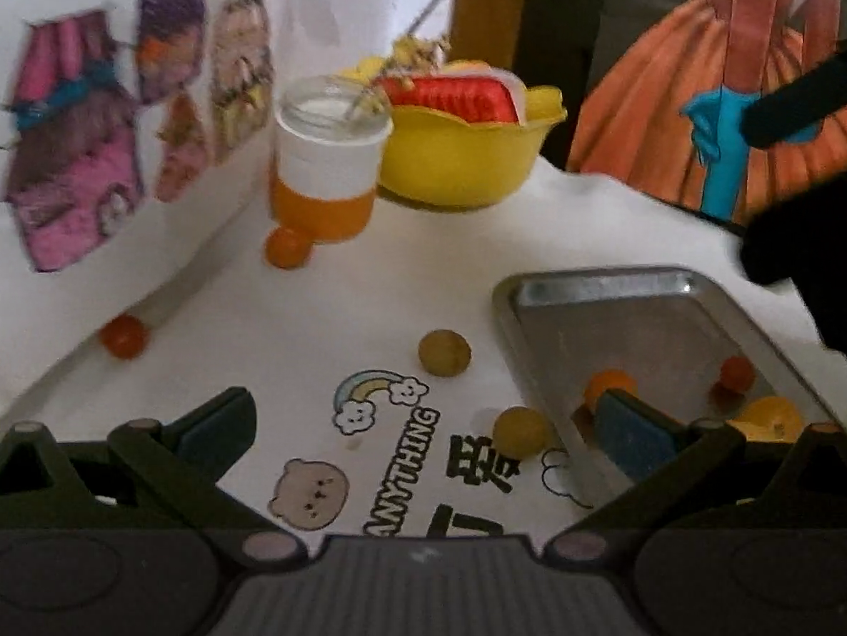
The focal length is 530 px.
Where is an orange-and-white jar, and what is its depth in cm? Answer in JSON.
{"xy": [331, 137], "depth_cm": 34.4}
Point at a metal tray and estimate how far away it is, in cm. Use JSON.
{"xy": [668, 328], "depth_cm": 36.4}
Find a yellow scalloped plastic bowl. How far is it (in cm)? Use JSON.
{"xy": [442, 160], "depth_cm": 42.3}
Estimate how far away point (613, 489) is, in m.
0.240
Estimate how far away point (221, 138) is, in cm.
30.1
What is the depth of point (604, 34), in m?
0.717
